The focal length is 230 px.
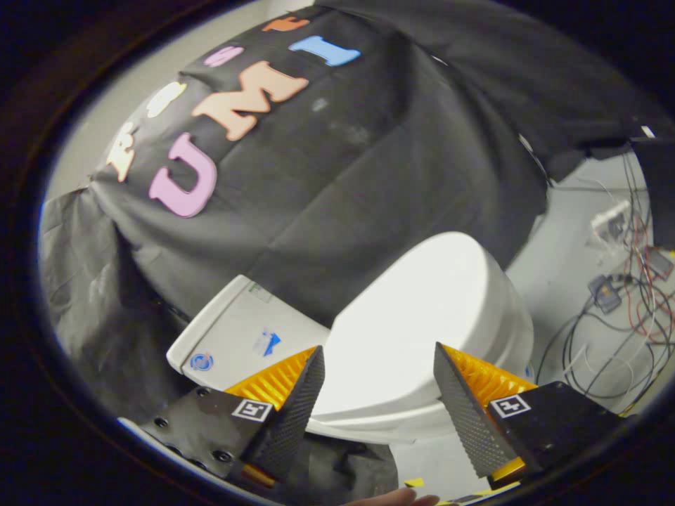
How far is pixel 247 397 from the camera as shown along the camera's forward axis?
0.250 feet

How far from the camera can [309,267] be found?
0.727m

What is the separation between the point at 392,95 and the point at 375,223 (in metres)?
0.562

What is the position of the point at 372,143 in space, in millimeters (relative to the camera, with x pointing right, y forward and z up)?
(97, 674, 414)

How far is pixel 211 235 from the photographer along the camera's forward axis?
0.719 m

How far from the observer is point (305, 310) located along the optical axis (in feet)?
2.455

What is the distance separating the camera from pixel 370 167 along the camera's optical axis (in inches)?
27.08

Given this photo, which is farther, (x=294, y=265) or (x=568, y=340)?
(x=294, y=265)

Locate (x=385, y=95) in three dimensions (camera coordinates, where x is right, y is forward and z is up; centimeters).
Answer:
(13.3, 63.0, 65.4)

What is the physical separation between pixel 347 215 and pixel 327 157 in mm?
230

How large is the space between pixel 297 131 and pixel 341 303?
674 mm

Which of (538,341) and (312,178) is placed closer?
(538,341)

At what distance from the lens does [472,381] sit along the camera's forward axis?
81mm

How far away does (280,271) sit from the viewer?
2.394 feet

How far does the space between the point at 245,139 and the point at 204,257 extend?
48.0cm

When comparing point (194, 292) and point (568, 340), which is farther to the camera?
point (194, 292)

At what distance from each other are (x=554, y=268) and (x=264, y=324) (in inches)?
32.90

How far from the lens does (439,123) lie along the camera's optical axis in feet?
2.147

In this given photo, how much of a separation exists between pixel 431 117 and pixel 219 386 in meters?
1.068

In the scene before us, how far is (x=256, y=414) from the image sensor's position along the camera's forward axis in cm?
5.8

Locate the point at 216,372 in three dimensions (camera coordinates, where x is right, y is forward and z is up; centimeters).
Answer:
(-24.4, 33.4, -24.6)

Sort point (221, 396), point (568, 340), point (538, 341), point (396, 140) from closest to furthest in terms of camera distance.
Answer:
point (221, 396), point (568, 340), point (538, 341), point (396, 140)

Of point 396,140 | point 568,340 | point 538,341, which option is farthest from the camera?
point 396,140
